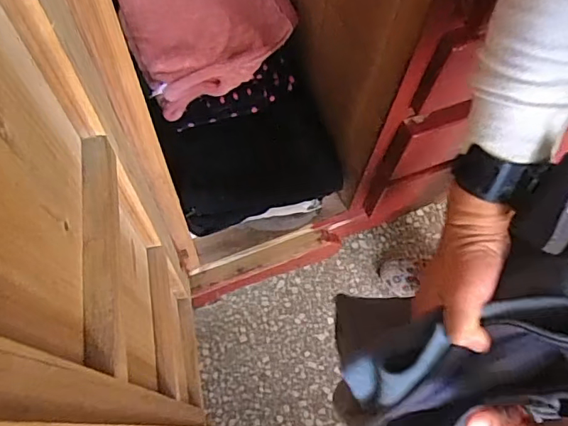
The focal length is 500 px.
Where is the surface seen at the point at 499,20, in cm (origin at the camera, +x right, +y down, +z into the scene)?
(15.1, -13.6, 35.0)

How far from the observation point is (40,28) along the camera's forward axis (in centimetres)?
26.2

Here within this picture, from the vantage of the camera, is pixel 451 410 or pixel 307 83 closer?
pixel 451 410

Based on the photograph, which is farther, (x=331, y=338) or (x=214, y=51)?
(x=331, y=338)

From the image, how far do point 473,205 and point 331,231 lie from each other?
56.3 cm

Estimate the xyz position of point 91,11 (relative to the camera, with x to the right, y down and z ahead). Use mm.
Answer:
(-133, -139, 325)

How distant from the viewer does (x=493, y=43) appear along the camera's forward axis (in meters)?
0.356

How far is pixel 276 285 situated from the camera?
107.3 cm

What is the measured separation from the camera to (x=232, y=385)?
3.272 ft

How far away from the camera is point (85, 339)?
310 mm

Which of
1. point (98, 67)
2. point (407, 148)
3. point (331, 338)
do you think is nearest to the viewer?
point (98, 67)

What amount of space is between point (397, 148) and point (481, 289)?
13.41 inches

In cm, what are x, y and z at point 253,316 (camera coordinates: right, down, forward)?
(-6.5, 20.9, 104.8)

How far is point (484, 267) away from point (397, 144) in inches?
12.89

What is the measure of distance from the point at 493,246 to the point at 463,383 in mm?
107

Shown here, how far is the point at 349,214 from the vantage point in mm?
941

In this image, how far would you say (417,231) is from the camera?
1132 millimetres

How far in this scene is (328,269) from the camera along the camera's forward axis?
3.591 feet

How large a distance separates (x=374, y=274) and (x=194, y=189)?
19.10 inches

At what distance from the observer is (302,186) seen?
866 millimetres

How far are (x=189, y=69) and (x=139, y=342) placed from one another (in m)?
0.422

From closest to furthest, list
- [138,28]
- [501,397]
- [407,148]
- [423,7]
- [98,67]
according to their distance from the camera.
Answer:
[98,67] < [501,397] < [423,7] < [407,148] < [138,28]

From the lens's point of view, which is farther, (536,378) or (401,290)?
(401,290)
